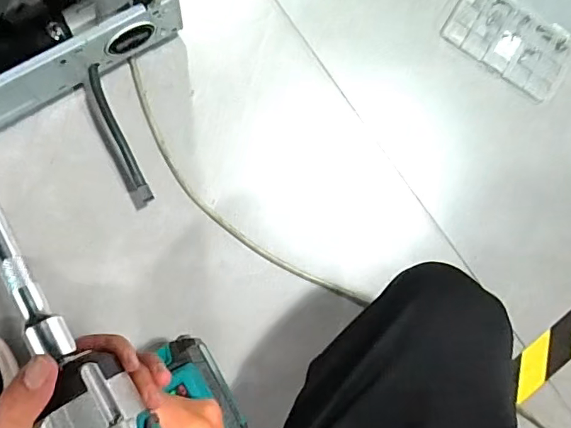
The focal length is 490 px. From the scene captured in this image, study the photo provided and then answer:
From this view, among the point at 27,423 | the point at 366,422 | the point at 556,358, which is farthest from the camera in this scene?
the point at 556,358

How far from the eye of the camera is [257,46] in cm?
62.6

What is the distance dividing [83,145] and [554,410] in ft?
2.189

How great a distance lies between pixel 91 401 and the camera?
0.851 feet

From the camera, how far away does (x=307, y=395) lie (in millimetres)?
422

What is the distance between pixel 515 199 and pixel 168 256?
0.456 m

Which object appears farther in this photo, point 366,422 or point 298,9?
point 298,9

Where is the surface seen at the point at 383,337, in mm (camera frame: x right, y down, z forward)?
(77, 97, 393)

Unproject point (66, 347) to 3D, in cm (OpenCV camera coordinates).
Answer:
(-12.4, 7.5, 28.4)

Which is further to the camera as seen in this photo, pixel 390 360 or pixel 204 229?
pixel 204 229

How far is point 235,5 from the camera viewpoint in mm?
620

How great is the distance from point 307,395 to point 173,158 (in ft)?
1.036

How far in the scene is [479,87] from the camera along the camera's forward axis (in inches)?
25.79

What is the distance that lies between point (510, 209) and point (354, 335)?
357 mm

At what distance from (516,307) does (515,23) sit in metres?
0.379

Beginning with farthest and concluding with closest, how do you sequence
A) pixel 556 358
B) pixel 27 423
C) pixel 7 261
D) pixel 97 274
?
1. pixel 556 358
2. pixel 97 274
3. pixel 7 261
4. pixel 27 423

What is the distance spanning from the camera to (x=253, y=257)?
1.955 feet

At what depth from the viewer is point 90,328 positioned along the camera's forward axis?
22.77 inches

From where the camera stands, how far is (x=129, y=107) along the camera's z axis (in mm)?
588

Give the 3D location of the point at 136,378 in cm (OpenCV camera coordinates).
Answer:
(-8.7, 9.6, 29.5)

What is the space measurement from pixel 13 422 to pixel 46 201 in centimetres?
37.4

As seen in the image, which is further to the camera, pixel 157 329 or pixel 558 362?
pixel 558 362

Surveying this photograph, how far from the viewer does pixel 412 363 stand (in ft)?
1.219
